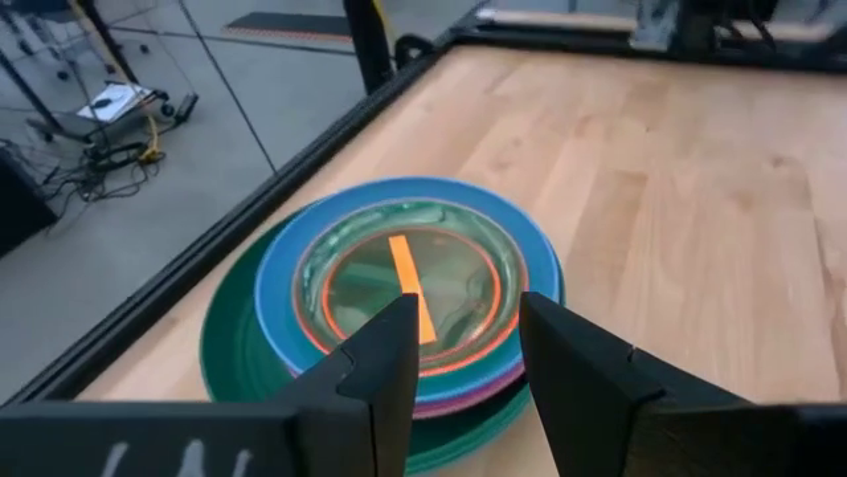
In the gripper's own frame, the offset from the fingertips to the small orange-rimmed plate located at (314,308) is 8 cm left, 8 cm down and 14 cm forward.
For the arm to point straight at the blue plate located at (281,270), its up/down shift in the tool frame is 6 cm down.
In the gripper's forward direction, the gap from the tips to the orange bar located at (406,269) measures 18 cm.
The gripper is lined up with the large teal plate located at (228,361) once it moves 14 cm left and 12 cm down.
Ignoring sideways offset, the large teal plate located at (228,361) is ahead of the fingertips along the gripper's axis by 14 cm.
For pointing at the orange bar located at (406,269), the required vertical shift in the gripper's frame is down.
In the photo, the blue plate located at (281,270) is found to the left of the gripper.
